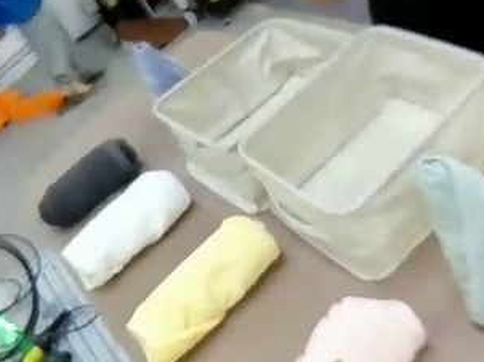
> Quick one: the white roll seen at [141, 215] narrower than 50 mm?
nope
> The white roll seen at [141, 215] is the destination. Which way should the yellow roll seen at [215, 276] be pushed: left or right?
left
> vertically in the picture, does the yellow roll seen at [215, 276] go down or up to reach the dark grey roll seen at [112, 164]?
up
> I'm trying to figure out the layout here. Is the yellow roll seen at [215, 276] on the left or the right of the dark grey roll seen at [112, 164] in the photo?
right
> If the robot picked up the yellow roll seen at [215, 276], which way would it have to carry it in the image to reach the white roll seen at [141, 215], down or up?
up
